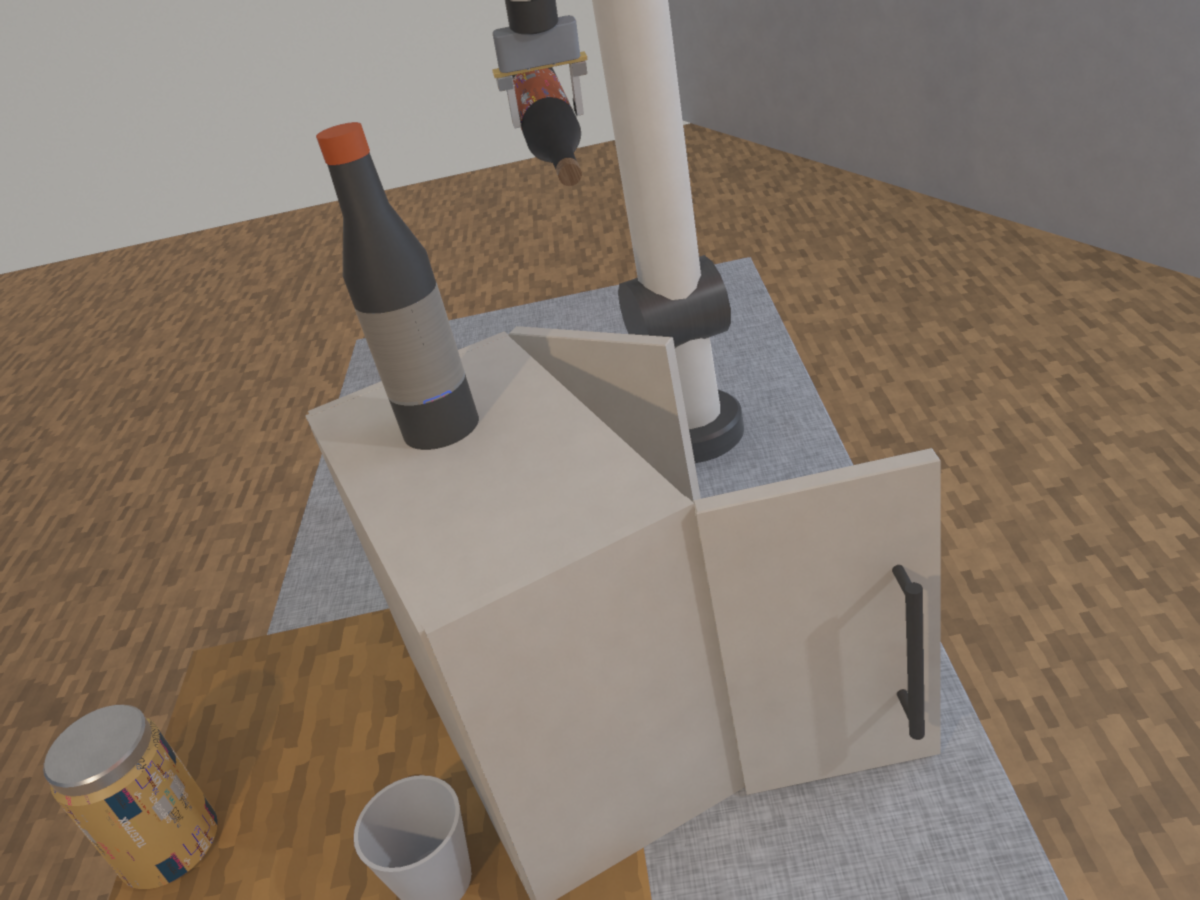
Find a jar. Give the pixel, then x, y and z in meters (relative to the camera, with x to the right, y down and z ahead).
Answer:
[131,796], at (-0.359, 0.266, 0.751)

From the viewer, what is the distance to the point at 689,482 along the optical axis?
869 millimetres

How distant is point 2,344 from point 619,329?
399.7 cm

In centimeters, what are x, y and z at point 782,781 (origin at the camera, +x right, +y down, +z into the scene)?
(14.2, 25.8, 76.3)

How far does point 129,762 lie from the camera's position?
74.7 cm

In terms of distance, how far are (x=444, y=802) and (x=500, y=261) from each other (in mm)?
3466

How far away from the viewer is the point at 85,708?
2.304 m

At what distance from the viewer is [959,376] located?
2.717 meters

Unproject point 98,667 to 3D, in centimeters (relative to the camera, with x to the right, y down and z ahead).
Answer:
(-123.8, 53.7, 241.8)

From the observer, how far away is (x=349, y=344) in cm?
366.9

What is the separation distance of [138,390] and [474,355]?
3.298 metres

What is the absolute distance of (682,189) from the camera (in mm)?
982

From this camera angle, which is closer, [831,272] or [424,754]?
[424,754]

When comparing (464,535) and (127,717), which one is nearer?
(464,535)

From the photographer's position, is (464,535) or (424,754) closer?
(464,535)

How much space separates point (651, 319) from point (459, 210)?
12.528 feet

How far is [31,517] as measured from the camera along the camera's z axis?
3081 mm

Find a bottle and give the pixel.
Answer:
(397,301)

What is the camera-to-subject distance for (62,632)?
8.408ft
